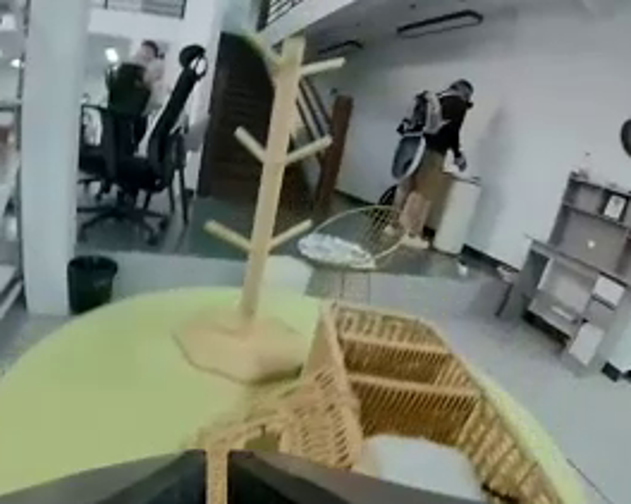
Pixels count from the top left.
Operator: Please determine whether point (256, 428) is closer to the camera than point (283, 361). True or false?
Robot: True
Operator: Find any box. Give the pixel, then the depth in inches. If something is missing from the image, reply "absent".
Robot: (464, 380), 12 inches
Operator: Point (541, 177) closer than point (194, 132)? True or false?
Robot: False
